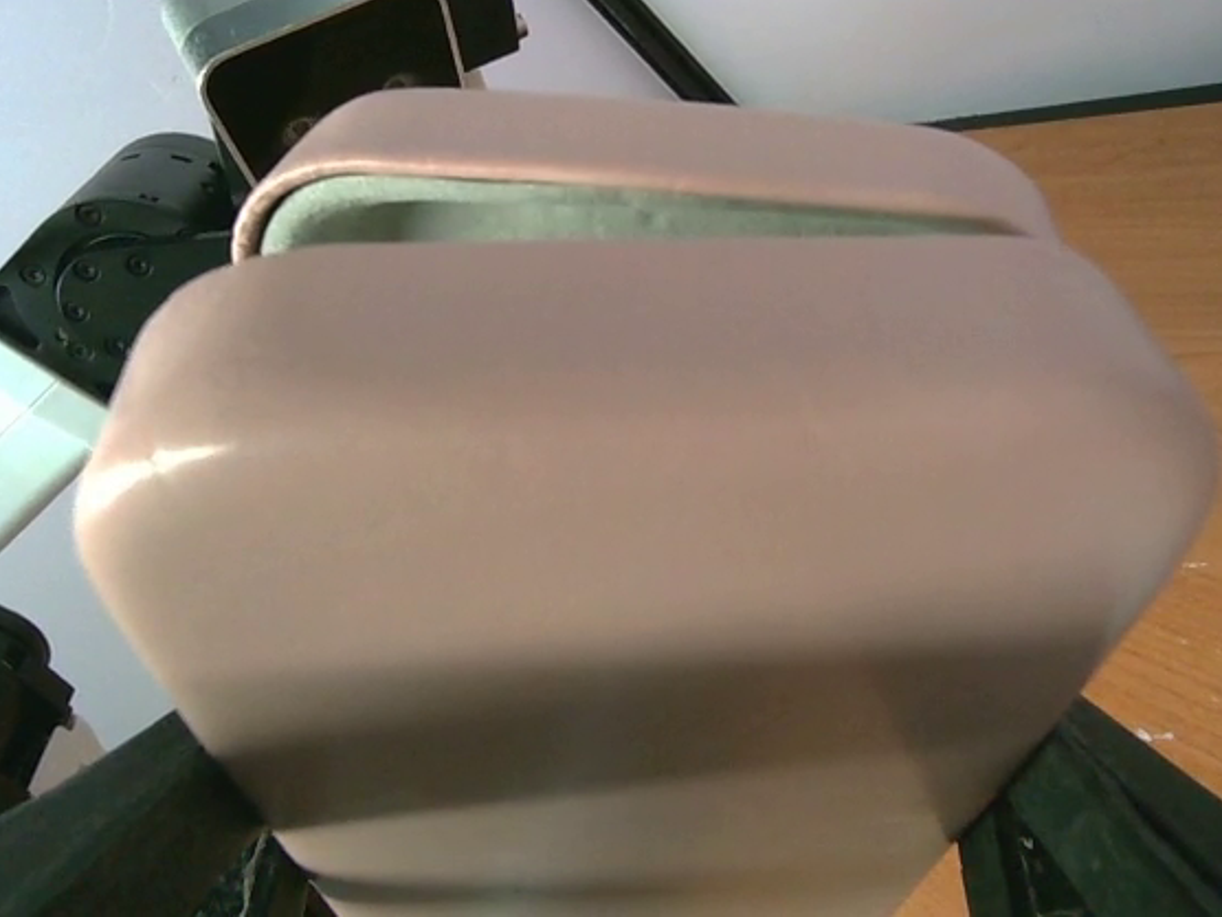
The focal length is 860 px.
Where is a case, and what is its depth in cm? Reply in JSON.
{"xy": [653, 480], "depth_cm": 4.7}
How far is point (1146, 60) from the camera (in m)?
0.561
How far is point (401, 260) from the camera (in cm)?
5.2
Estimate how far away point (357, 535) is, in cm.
4.8
